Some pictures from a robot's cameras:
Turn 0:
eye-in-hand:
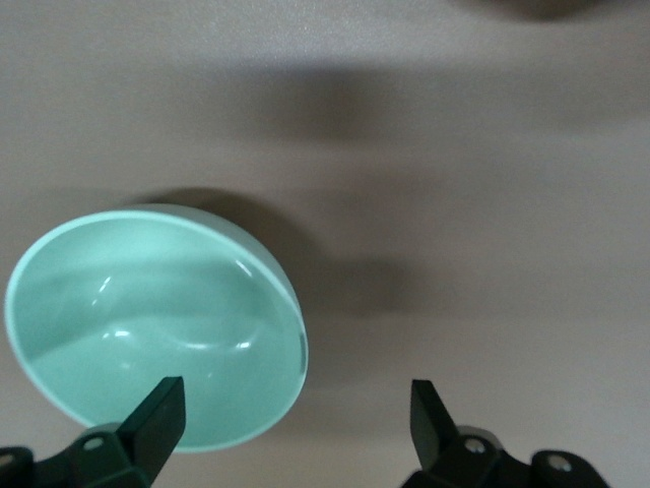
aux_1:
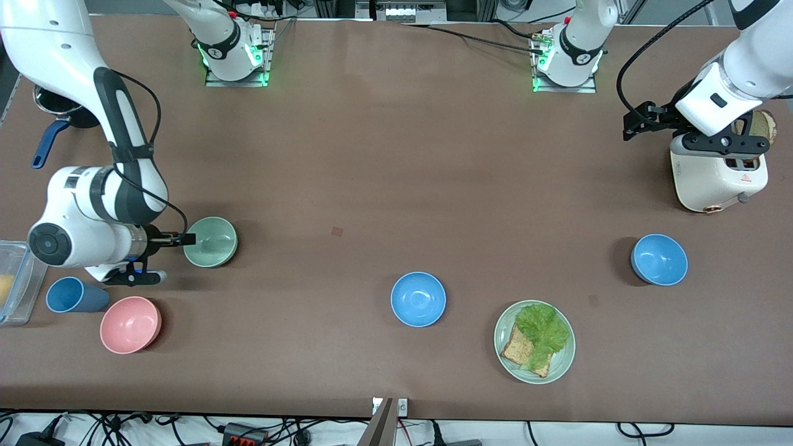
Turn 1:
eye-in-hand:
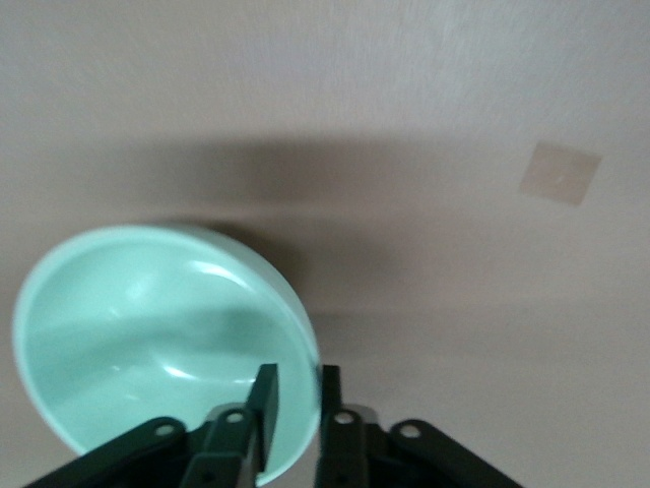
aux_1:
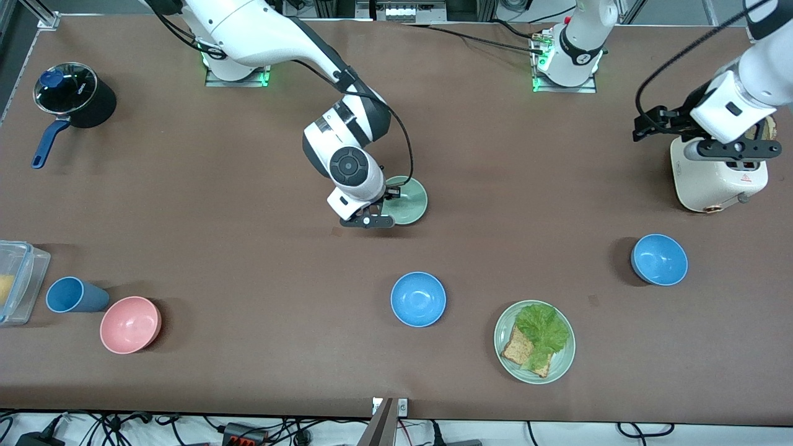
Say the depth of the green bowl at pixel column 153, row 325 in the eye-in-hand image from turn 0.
22.2 cm or so.

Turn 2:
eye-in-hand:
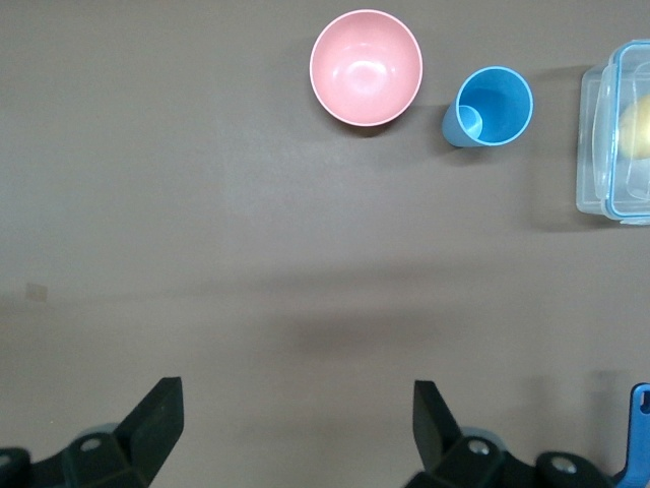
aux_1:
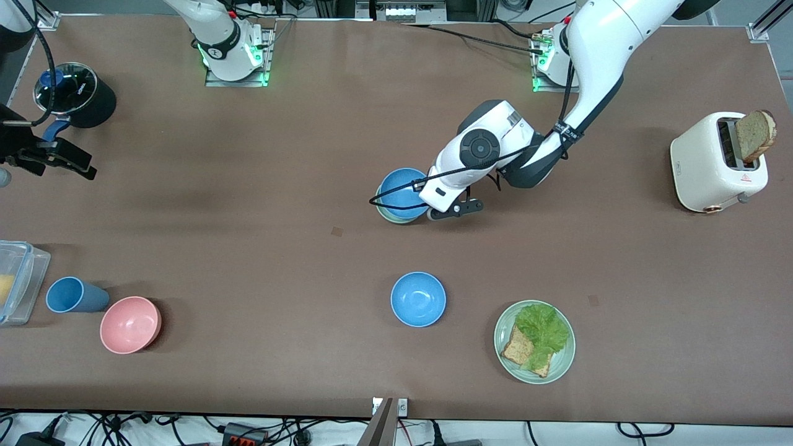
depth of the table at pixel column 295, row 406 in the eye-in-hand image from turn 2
The camera is 56.8 cm from the table at pixel column 295, row 406 in the eye-in-hand image from turn 2.

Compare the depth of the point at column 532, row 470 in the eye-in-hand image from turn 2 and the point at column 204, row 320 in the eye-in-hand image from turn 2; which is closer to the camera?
That's the point at column 532, row 470 in the eye-in-hand image from turn 2.

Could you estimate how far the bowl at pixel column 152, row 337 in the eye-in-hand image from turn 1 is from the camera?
Its depth is about 20.7 cm.

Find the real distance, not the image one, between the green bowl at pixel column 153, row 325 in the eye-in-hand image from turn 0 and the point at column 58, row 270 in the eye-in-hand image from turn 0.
They're about 6.0 cm apart.

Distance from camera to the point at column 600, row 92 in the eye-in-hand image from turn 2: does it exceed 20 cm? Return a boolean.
true

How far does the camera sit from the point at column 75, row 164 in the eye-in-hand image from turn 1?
Looks like 19.4 cm.

